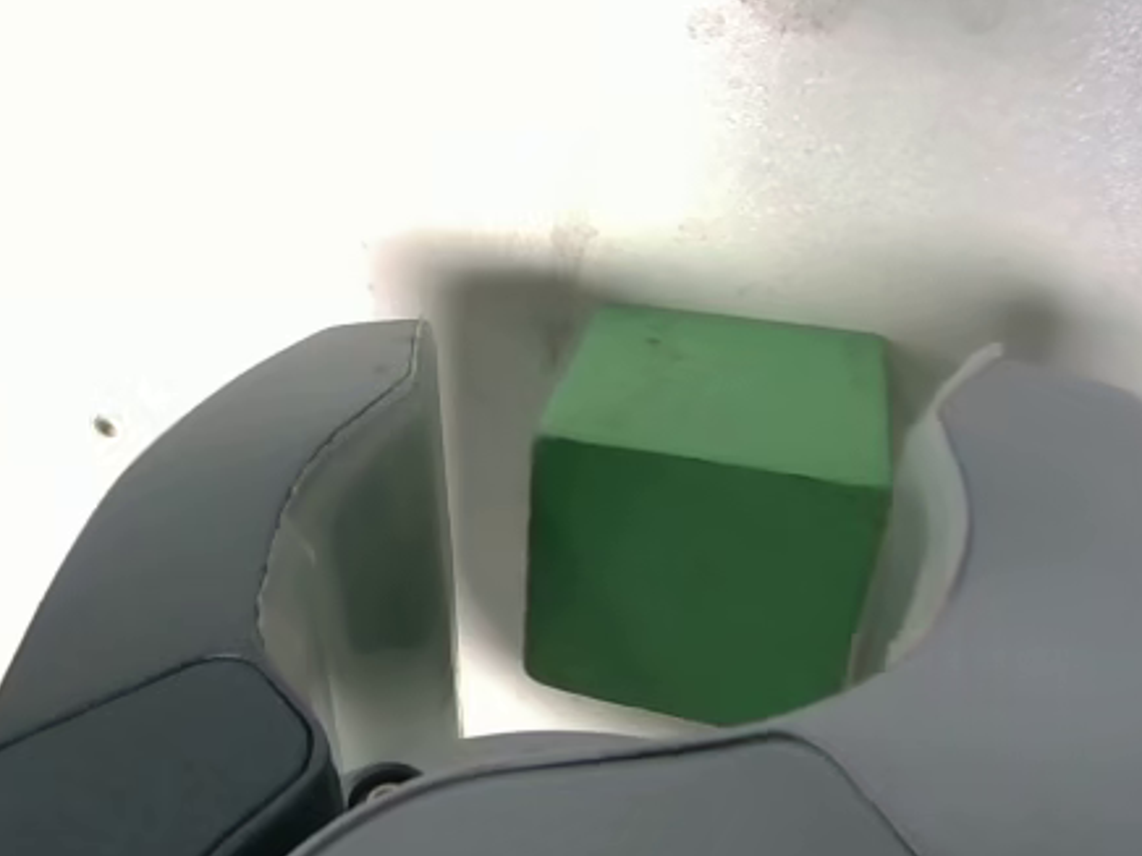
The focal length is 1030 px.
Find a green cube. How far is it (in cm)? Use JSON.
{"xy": [713, 448], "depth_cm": 11.3}
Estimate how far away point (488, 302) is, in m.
0.159
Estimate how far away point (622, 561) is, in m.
0.120
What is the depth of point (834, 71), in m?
0.127
